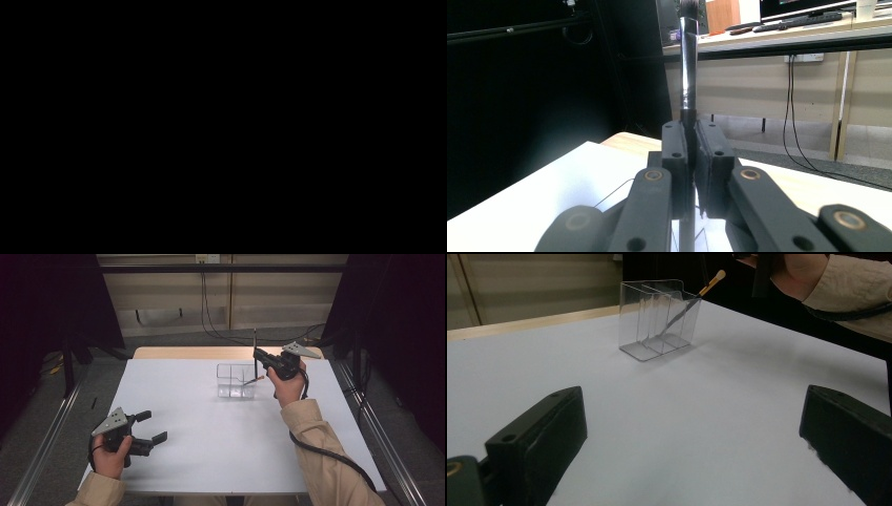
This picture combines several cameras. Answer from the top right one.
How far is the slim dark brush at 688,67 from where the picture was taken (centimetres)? 9.3 centimetres
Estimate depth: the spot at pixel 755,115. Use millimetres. 1439 millimetres
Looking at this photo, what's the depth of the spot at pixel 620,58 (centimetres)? 140.9 centimetres
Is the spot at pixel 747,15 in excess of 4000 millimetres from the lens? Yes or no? no
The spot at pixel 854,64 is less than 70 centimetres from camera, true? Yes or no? no
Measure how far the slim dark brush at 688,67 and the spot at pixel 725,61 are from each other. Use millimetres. 1392 millimetres
